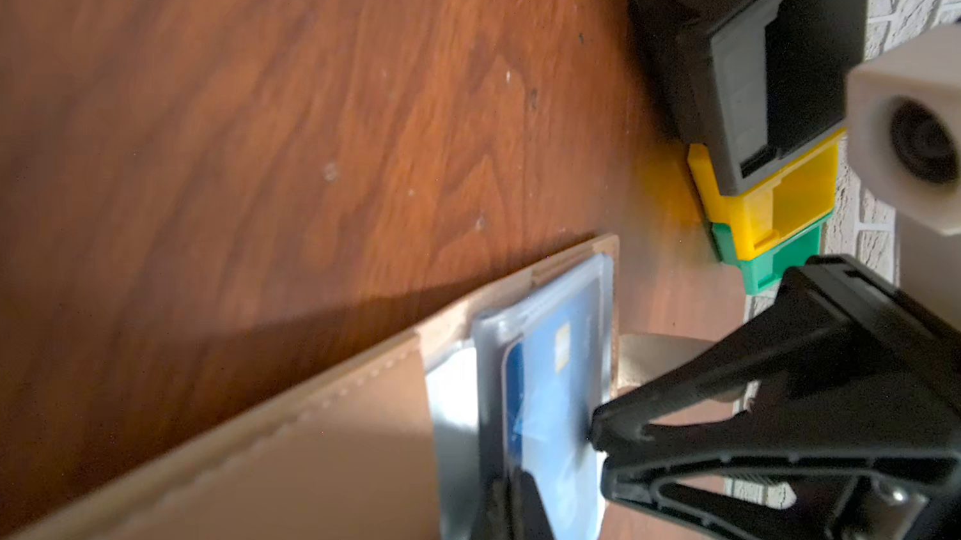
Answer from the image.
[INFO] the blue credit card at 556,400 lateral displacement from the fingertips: right 1.4 cm
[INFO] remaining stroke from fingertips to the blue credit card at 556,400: 2.8 cm
